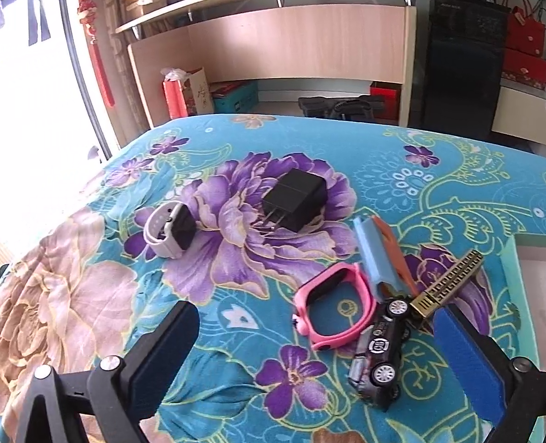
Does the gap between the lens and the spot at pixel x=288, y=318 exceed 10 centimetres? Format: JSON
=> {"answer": true}
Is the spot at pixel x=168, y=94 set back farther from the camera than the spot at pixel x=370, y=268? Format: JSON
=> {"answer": true}
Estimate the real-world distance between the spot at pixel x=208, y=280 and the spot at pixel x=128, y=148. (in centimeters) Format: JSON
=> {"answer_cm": 36}
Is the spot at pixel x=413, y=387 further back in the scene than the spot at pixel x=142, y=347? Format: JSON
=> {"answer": true}
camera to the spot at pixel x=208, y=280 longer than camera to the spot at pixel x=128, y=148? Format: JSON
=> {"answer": false}
